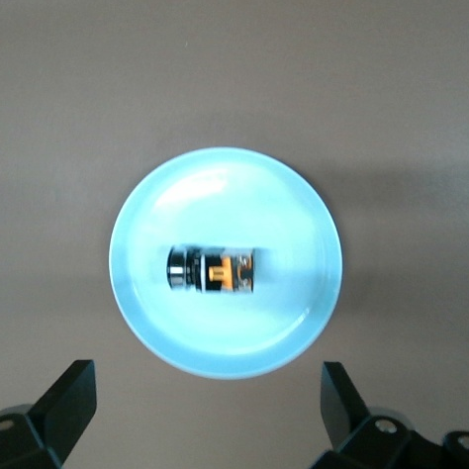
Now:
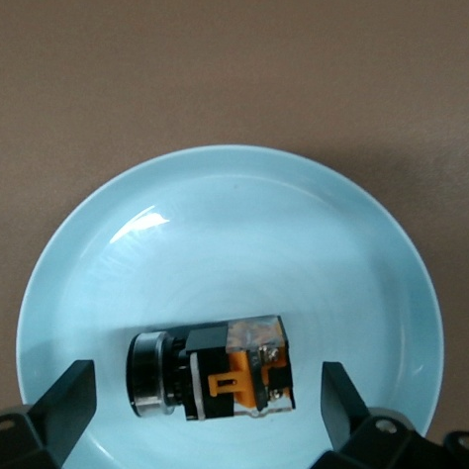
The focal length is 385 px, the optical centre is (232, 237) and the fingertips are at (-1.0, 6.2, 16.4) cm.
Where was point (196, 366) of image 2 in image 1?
[204, 263]
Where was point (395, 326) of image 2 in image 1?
[320, 264]
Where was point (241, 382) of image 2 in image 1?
[226, 274]
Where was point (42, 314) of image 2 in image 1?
[124, 231]
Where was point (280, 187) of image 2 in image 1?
[267, 178]
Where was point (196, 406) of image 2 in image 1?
[201, 283]
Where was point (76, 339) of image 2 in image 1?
[141, 248]
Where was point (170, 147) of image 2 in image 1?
[206, 145]
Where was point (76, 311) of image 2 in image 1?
[142, 232]
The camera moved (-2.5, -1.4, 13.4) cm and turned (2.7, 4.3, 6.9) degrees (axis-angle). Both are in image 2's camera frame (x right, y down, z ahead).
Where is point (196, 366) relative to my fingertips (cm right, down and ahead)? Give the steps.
Same point in image 1: (204, 263)
Lens distortion: small
Corrected for the turn = (204, 263) rotated by (-2.7, -4.3, -6.9) degrees = (179, 287)
Disparity in y = 287 - 366 = -79 px
Pixels from centre = 287 - 237 = 50 px
Depth = (focal length * move down - pixels from centre * move ahead) / disparity = (385 * (-1.4) - 50 * 13.4) / (-79) = (-539 - 670) / (-79) = -1209 / (-79) = 15.3 cm
Right of the camera = (x - centre x) * depth / focal length = (196 - 232) * 15.3 / 385 = -1.4 cm
Down from the camera = (y - centre y) * depth / focal length = (366 - 237) * 15.3 / 385 = 5.1 cm
From the fingertips = (right, down, depth) - fingertips = (-1.4, 5.1, 15.3) - (-1.0, 6.2, 16.4) = (-0.4, -1.1, -1.1) cm
Between the fingers? maybe
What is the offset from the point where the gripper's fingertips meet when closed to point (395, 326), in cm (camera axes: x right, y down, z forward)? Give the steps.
Same point in image 1: (320, 264)
Lens distortion: small
Corrected for the turn = (320, 264) rotated by (-2.7, -4.3, -6.9) degrees = (294, 273)
Disparity in x = 294 - 395 = -101 px
Pixels from centre = 294 - 232 = 62 px
Depth = (focal length * move right - pixels from centre * move ahead) / disparity = (385 * (-2.5) - 62 * 13.4) / (-101) = (-962.5 - 830.8) / (-101) = -1793.3 / (-101) = 17.8 cm
Right of the camera = (x - centre x) * depth / focal length = (395 - 232) * 17.8 / 385 = 7.5 cm
Down from the camera = (y - centre y) * depth / focal length = (326 - 237) * 17.8 / 385 = 4.1 cm
From the fingertips = (right, down, depth) - fingertips = (7.5, 4.1, 17.8) - (-1.0, 6.2, 16.4) = (8.5, -2.1, 1.4) cm
Between the fingers? no
